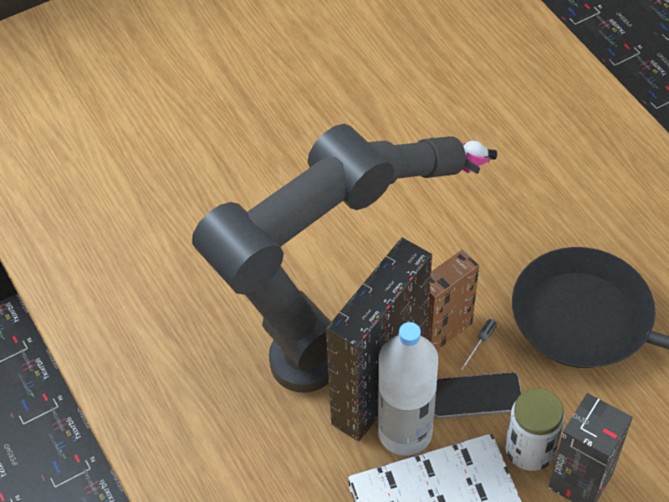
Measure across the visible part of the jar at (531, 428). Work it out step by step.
Physical span ≈ 7.8 cm
Endpoints: (509, 423), (559, 435)
Span in the image = √((559 - 509)² + (435 - 423)²) = 51 px
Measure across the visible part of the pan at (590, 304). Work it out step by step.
Physical span ≈ 23.5 cm
Endpoints: (517, 324), (649, 289)
Span in the image = √((649 - 517)² + (324 - 289)²) = 137 px
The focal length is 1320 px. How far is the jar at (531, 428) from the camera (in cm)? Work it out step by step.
Distance = focal length × physical span / span in the image = 1320 × 7.8 / 51 = 201.9 cm
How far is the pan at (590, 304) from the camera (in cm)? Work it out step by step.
Distance = focal length × physical span / span in the image = 1320 × 23.5 / 137 = 226.4 cm
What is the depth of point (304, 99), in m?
2.56
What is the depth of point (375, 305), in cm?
192.4
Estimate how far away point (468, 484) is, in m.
2.05
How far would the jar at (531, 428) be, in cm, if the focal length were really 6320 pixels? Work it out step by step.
Distance = focal length × physical span / span in the image = 6320 × 7.8 / 51 = 966.6 cm
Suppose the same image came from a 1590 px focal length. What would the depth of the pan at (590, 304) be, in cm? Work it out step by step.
Distance = focal length × physical span / span in the image = 1590 × 23.5 / 137 = 272.7 cm
